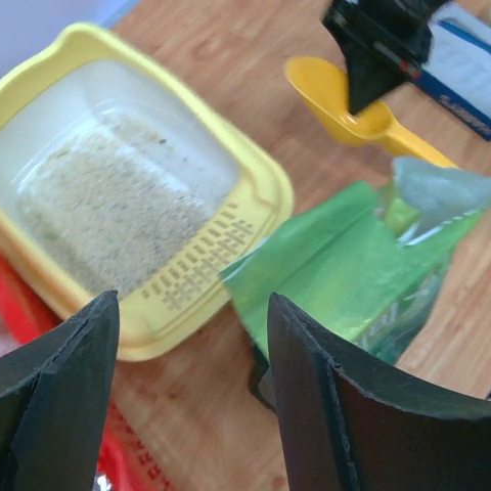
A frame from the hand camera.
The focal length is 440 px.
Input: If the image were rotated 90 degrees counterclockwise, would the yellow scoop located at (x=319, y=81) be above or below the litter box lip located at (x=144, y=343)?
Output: Above.
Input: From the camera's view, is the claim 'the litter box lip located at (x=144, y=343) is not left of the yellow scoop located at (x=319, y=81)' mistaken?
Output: Yes.
